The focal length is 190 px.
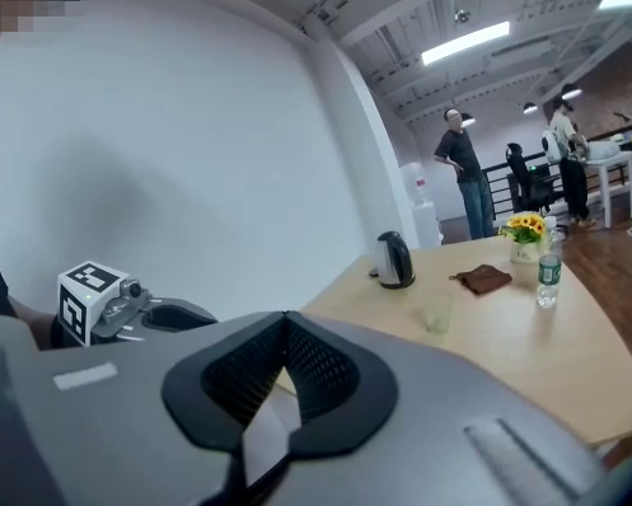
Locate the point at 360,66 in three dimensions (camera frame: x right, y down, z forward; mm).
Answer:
(758, -2637, 2012)

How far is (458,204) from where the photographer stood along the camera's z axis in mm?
4318

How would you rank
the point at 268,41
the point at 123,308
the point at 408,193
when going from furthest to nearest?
the point at 408,193 → the point at 268,41 → the point at 123,308

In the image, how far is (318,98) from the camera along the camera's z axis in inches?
46.61

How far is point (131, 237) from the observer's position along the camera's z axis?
37.6cm

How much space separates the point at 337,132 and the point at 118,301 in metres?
1.592

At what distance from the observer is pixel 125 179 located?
350 millimetres

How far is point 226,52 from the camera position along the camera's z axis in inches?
22.81

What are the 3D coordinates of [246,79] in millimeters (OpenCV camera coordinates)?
(-326, -855, 675)

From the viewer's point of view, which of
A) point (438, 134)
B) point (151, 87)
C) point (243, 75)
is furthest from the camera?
point (438, 134)

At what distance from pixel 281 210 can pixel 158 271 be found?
1.769ft

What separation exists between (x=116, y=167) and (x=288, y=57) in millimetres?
1390

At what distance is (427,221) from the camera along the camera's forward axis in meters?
1.904

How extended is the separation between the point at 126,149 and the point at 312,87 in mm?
1374

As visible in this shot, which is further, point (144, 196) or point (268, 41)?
point (268, 41)

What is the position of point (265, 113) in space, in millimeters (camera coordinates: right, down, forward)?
(-237, -682, 768)

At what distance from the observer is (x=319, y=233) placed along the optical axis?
1.016m

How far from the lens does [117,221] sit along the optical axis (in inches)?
13.54

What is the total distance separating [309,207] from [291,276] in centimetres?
36.8

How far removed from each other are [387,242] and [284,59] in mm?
1388

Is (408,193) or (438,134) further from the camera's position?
(438,134)

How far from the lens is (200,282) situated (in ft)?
1.747

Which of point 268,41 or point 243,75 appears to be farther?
point 268,41
